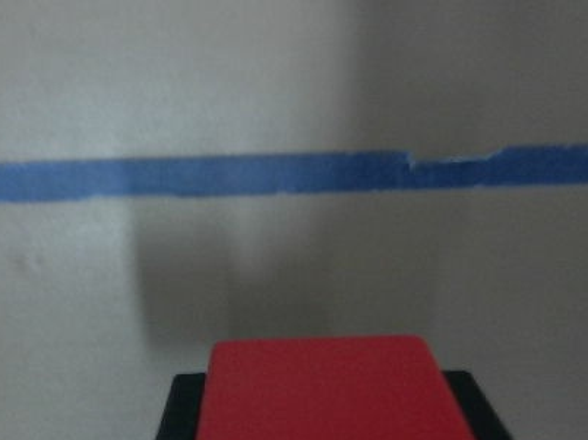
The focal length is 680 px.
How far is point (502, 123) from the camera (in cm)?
18.7
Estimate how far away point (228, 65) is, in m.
0.185
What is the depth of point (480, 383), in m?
0.200
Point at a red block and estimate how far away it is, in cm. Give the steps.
Pixel: (316, 426)
Endpoints: (199, 425), (465, 425)
Apparent size = 465 - 199 = 266 px
Actual size ≈ 5.1 cm
Distance = focal length · actual size / apparent size = 680 · 5.1 / 266 = 13.0 cm
